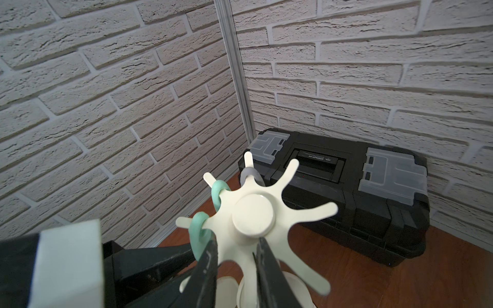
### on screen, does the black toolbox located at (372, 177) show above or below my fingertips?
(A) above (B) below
A

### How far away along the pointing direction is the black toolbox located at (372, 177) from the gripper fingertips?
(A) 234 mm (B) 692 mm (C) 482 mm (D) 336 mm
A

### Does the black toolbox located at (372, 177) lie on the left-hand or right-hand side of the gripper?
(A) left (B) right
B

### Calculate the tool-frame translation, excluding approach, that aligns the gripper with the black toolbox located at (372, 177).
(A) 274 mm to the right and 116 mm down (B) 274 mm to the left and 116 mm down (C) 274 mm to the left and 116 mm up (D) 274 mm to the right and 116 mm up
A

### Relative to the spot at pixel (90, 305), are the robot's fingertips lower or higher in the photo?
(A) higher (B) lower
A

